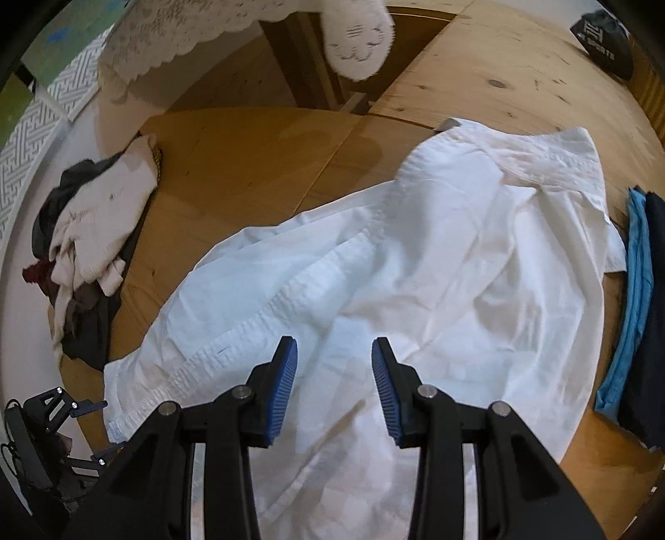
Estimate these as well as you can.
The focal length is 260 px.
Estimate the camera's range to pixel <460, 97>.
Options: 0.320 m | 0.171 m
0.320 m
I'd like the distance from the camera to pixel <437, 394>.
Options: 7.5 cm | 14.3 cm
7.5 cm
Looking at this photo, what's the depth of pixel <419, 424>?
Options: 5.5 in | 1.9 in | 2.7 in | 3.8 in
2.7 in
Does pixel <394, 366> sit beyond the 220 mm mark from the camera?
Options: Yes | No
No
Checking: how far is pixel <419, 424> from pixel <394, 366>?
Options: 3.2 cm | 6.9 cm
3.2 cm
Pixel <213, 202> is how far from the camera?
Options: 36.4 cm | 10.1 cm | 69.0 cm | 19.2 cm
36.4 cm
